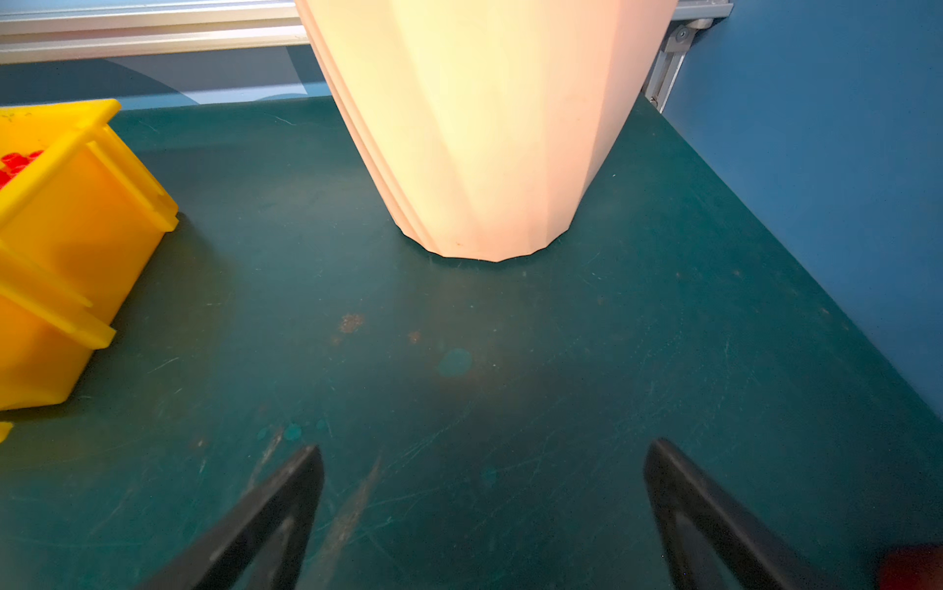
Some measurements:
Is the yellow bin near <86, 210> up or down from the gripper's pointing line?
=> up
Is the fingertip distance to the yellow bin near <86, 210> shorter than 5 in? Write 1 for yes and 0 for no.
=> 0
